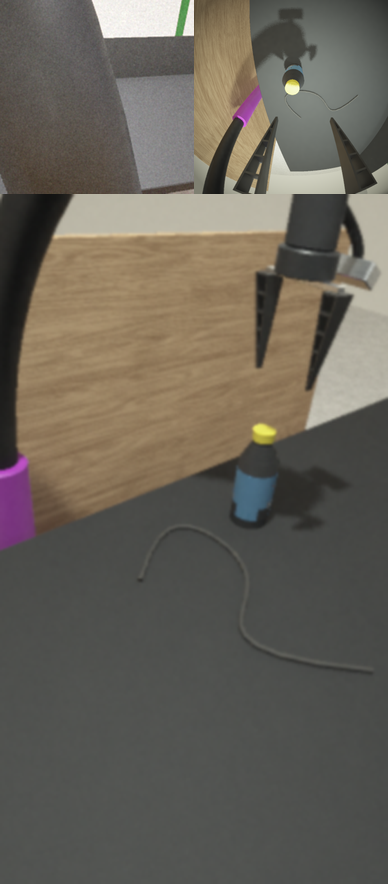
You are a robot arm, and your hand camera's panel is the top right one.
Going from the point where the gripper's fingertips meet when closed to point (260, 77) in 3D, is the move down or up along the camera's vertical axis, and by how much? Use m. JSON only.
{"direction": "up", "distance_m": 0.104}

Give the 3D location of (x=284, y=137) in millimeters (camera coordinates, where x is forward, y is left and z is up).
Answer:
(511, 39, -238)

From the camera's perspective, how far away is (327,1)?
0.580ft

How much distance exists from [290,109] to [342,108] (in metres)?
0.234

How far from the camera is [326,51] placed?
0.271 metres

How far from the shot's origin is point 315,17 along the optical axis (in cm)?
21.6

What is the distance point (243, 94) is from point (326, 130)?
0.602m

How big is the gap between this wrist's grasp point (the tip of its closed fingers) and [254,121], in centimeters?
74.7

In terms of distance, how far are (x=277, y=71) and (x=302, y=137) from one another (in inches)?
15.20

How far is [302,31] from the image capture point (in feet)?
0.808

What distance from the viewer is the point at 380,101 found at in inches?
13.73

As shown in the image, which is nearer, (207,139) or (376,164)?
(207,139)

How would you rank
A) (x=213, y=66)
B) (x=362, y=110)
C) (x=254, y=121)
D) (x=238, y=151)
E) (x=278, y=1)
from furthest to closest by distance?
(x=254, y=121) → (x=238, y=151) → (x=362, y=110) → (x=213, y=66) → (x=278, y=1)

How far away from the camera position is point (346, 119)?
0.418m

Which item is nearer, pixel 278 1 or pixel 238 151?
pixel 278 1

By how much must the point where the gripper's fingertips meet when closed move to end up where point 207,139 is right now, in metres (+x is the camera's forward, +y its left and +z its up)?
(0.142, 0.398, -0.157)

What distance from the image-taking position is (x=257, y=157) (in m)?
0.073

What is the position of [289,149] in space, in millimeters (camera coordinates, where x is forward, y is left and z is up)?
(584, 12, -367)

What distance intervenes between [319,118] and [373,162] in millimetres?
742

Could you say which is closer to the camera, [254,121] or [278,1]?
[278,1]

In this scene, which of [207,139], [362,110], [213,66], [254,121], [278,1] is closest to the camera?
[278,1]

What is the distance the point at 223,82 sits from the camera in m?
0.424

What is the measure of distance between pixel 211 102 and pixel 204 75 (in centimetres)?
12.7

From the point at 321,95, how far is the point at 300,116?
13.5cm

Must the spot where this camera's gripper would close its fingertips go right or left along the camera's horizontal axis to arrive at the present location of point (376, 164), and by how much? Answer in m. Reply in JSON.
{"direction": "right", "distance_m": 0.683}

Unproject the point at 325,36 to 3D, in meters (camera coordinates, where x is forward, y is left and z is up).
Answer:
(0.246, -0.109, 0.198)

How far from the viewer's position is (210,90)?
0.333 meters
